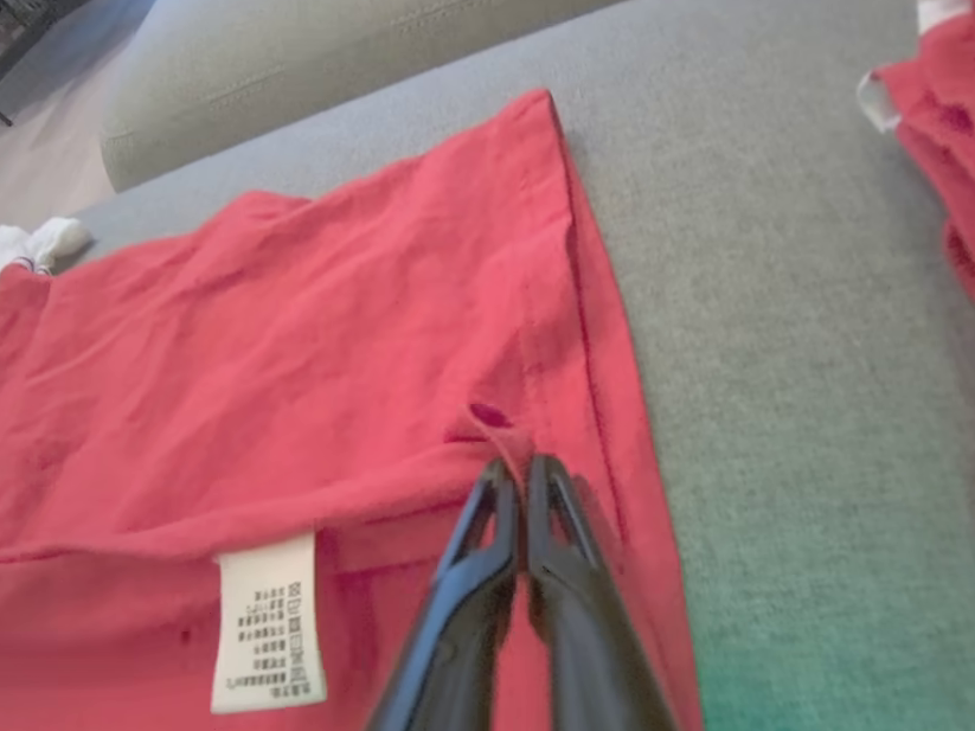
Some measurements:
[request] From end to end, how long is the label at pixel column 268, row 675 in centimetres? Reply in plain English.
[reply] Physically, the label at pixel column 268, row 675 is about 3.1 cm in length.
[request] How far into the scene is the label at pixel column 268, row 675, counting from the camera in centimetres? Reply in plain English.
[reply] The label at pixel column 268, row 675 has a depth from the camera of 11.0 cm.
